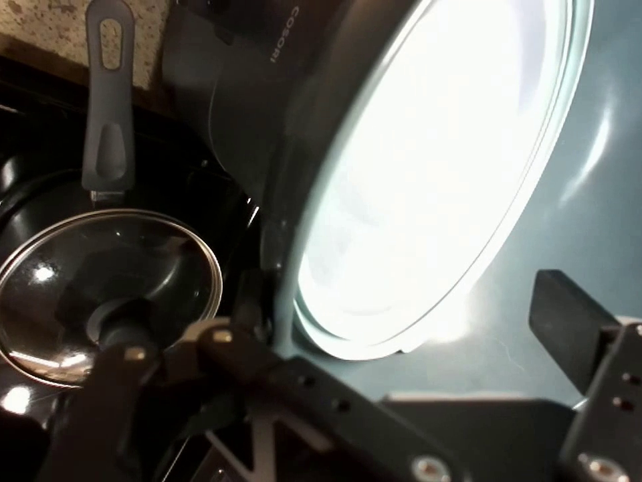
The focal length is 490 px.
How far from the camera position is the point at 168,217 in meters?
0.415

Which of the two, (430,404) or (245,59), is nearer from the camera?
(430,404)

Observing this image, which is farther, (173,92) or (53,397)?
(53,397)

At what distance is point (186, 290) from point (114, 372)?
39.6cm

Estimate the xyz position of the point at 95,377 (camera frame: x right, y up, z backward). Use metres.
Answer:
(-0.046, -0.028, -0.099)

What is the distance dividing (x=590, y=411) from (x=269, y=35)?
29.2cm

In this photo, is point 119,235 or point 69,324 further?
point 69,324

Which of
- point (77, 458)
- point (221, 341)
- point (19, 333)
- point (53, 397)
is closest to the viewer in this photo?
point (77, 458)

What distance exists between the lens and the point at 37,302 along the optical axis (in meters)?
0.419

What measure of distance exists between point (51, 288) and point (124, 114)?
0.586 feet

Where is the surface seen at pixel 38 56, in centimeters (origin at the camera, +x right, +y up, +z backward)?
(-25.1, 16.4, -43.2)

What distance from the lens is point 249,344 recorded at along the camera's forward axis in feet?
0.370

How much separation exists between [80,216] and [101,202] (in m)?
0.022

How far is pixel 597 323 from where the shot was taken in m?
0.129

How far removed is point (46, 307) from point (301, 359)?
16.25 inches

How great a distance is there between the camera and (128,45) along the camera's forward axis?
12.67 inches

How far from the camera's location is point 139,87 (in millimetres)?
488

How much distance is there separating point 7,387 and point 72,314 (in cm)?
19.6

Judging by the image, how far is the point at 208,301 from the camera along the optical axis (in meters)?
0.485

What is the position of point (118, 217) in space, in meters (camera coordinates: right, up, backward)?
(-0.161, 0.019, -0.386)

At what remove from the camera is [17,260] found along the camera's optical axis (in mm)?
365

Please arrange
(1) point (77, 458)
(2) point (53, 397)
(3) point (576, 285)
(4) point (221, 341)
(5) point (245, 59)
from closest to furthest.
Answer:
(1) point (77, 458), (4) point (221, 341), (3) point (576, 285), (5) point (245, 59), (2) point (53, 397)

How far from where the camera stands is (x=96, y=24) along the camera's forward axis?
1.009 ft
